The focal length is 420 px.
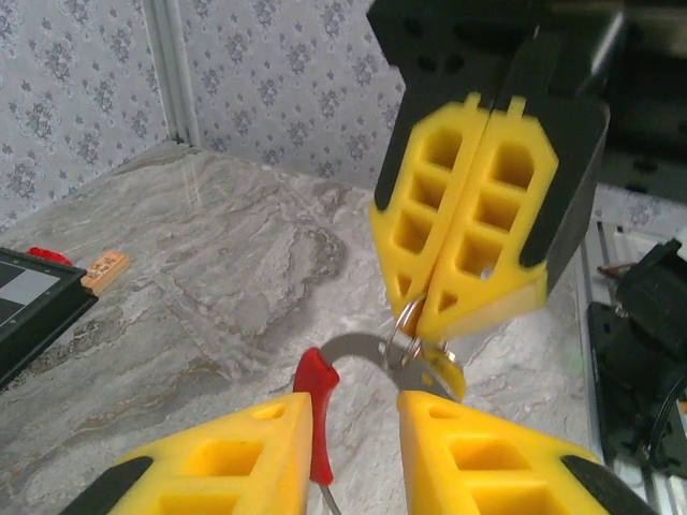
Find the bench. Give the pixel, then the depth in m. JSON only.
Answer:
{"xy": [215, 247], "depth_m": 0.546}

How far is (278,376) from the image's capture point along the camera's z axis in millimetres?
403

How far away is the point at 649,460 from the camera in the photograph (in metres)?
0.35

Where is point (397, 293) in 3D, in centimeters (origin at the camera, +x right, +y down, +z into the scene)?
(1.4, 1.0, 11.9)

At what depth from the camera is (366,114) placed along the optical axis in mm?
706

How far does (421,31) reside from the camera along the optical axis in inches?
4.82

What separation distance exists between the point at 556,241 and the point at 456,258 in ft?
0.08

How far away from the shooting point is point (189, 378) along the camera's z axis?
39.4cm

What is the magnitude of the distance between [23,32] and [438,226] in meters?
0.67

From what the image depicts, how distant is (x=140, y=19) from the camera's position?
2.281 ft

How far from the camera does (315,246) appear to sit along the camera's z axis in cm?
56.3

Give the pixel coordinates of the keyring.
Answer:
(362, 346)

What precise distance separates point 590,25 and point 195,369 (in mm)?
401

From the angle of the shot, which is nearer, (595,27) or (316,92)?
(595,27)

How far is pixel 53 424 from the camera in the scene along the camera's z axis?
13.76 inches

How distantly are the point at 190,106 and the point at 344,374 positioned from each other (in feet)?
2.12

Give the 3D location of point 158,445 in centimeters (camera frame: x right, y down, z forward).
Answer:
(-3.1, 3.1, 6.8)

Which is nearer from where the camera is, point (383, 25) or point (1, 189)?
point (383, 25)

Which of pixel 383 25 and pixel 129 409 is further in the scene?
pixel 129 409
